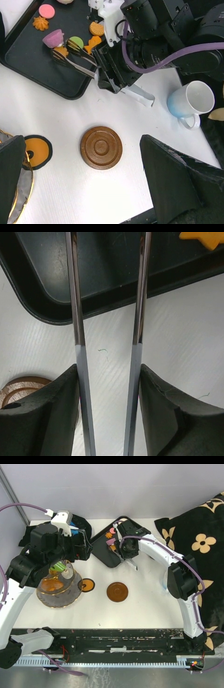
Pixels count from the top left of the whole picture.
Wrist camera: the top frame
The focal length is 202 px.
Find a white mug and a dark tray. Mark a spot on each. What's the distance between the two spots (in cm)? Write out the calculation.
White mug: at (189, 99), depth: about 55.3 cm
Dark tray: at (33, 58), depth: about 53.1 cm
Difference in the image plane: about 43.7 cm
Depth difference = 55.3 - 53.1 = 2.2 cm
Total distance = sqrt(difference in the image plane^2 + depth difference^2) = sqrt(43.7^2 + 2.2^2) = 43.8 cm
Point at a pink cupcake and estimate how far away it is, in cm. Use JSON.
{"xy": [54, 37], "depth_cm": 50.8}
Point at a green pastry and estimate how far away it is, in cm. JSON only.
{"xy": [76, 42], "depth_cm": 56.5}
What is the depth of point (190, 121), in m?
0.534
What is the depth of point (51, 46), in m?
0.521
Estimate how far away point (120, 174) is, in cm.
51.1
